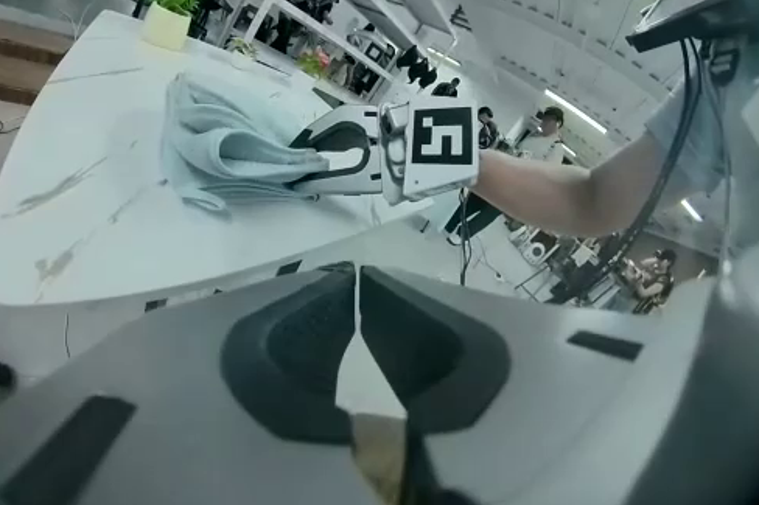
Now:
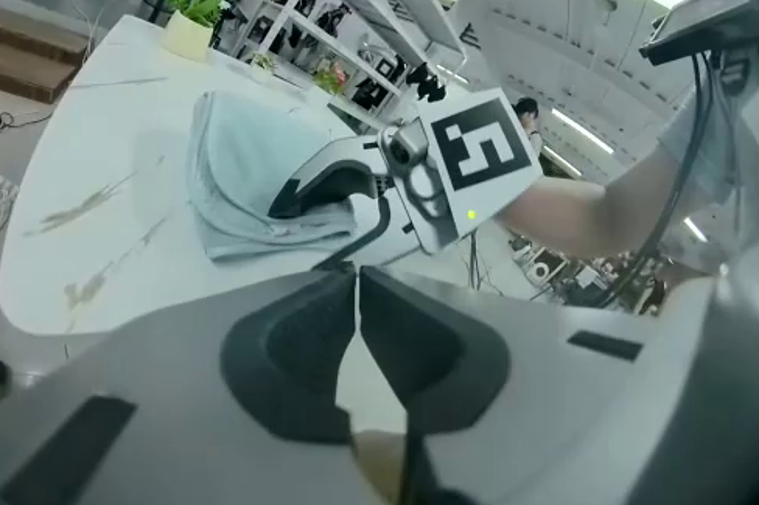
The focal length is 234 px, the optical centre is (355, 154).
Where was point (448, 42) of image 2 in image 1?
[438, 25]
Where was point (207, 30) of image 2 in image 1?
[185, 19]
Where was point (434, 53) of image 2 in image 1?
[424, 36]
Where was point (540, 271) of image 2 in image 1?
[536, 250]
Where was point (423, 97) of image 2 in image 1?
[414, 80]
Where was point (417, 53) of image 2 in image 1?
[406, 36]
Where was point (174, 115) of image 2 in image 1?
[151, 102]
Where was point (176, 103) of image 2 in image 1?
[153, 90]
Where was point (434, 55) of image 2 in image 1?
[424, 37]
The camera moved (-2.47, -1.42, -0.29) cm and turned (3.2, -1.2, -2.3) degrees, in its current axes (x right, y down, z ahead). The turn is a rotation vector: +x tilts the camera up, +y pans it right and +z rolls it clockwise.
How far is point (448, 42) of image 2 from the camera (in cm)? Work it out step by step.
Match in image 1: (438, 25)
Lens distortion: too large to triangulate
Depth ≈ 245.1 cm
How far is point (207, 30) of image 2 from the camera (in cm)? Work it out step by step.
Match in image 1: (185, 19)
Lens distortion: too large to triangulate
Depth ≈ 42.1 cm
